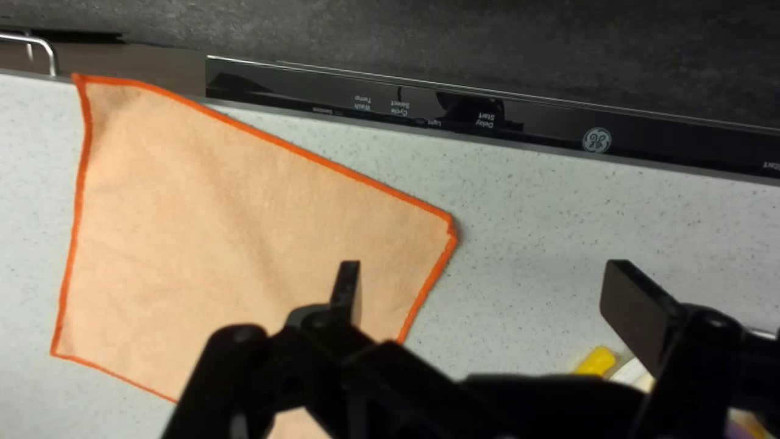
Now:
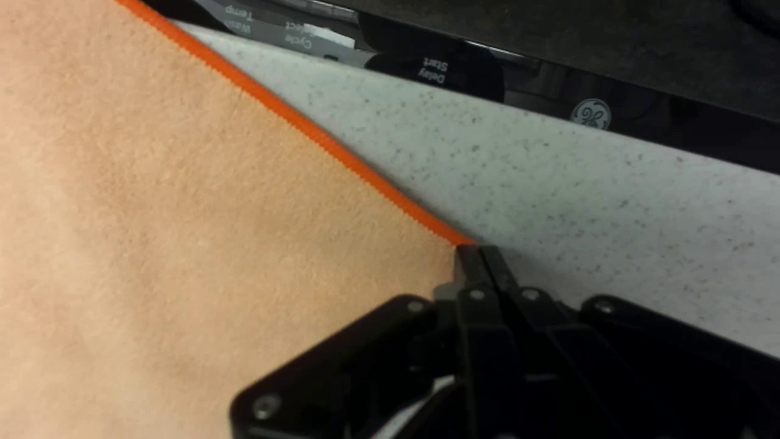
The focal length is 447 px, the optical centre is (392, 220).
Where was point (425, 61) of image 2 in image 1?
[479, 115]
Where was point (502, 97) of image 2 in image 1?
[533, 132]
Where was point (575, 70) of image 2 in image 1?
[582, 110]
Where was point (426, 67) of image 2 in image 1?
[481, 119]
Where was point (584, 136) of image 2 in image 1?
[575, 164]
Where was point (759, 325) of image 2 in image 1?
[714, 274]
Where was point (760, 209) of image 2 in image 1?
[701, 199]
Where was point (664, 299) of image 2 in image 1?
[643, 259]
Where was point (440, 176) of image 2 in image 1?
[489, 193]
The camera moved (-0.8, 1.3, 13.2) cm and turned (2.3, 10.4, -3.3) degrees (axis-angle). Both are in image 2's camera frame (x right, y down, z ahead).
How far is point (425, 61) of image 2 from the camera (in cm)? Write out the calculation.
In image 1: (479, 115)
Lens distortion: small
Corrected for the turn = (479, 115) rotated by (-2.3, -10.4, 3.3) degrees = (402, 138)
Disparity in y = 138 - 61 = 77 px
Pixels from centre = 138 - 220 = -82 px
Depth = (focal length × move down - pixels from centre × move ahead) / disparity = (447 × 1.3 - (-82) × 13.2) / 77 = (581.1 - (-1082.4)) / 77 = 1663.5 / 77 = 21.6 cm
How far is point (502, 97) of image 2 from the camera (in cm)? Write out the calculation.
In image 1: (533, 132)
Lens distortion: small
Corrected for the turn = (533, 132) rotated by (-2.3, -10.4, 3.3) degrees = (451, 159)
Disparity in y = 159 - 97 = 62 px
Pixels from centre = 159 - 220 = -61 px
Depth = (focal length × move down - pixels from centre × move ahead) / disparity = (447 × 1.3 - (-61) × 13.2) / 62 = (581.1 - (-805.2)) / 62 = 1386.3 / 62 = 22.4 cm
